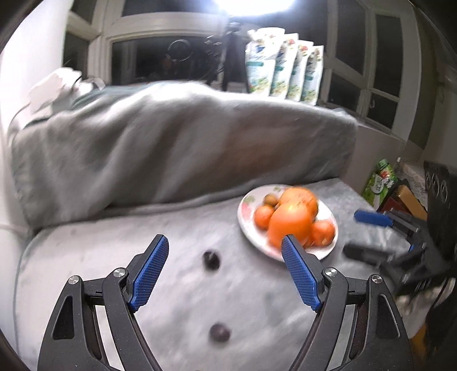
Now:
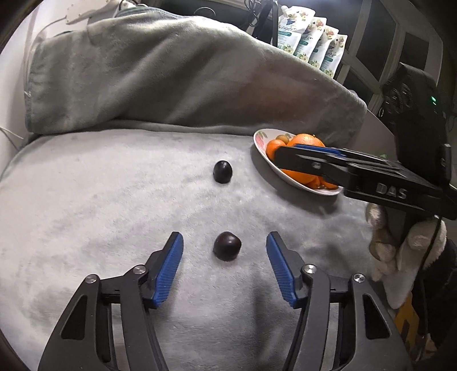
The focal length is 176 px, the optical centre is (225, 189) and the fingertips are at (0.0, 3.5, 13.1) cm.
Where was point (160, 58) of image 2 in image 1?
[127, 149]
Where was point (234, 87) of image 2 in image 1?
[210, 159]
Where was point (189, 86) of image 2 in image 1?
[165, 166]
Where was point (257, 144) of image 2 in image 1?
[243, 218]
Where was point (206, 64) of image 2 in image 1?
[175, 141]
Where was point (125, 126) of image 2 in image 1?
[117, 214]
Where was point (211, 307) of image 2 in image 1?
out of view
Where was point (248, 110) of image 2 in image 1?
[231, 175]
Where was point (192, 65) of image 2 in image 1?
[162, 147]
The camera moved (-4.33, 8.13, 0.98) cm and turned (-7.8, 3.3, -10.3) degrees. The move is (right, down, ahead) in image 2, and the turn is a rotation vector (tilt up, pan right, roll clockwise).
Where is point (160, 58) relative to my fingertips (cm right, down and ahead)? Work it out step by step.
Match in image 1: (127, 149)
Lens distortion: too large to triangulate
Estimated depth ~ 19.0 cm
Right of the camera ~ -9.4 cm
Down from the camera ~ -19.2 cm
From the fingertips = (right, down, depth) - fingertips = (-9.4, -19.2, 19.0) - (0.0, 3.5, 13.1) = (-9.4, -22.7, 5.9) cm
Would the fingertips close on that exact spot? no
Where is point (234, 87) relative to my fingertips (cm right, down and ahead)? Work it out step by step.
Match in image 1: (210, 159)
Lens distortion: too large to triangulate
Estimated depth ~ 26.2 cm
Right of the camera ~ 1.7 cm
Down from the camera ~ -17.4 cm
From the fingertips = (right, down, depth) - fingertips = (1.7, -17.4, 26.2) - (0.0, 3.5, 13.1) = (1.7, -20.9, 13.1) cm
Would the fingertips close on that exact spot? no
